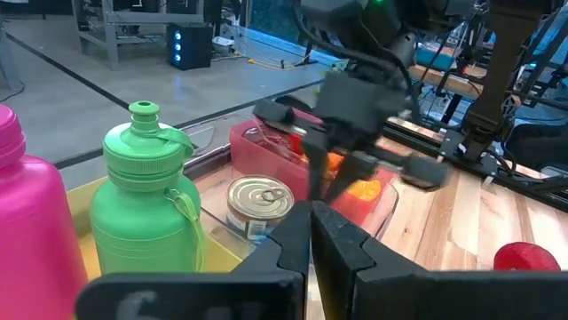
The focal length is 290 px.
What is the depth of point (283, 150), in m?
0.413
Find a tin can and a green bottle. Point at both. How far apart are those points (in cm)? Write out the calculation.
Tin can: at (259, 196), depth ≈ 37.3 cm
Green bottle: at (146, 204), depth ≈ 18.5 cm
Offset in the image plane ≈ 5.8 cm
Depth offset = 37.3 − 18.5 = 18.8 cm
Straight-line distance = √(offset in the image plane² + depth offset²) = √(5.8² + 18.8²) = 19.7 cm
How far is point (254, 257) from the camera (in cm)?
6.4
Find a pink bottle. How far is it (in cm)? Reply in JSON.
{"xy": [42, 268], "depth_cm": 20.6}
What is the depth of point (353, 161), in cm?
25.5
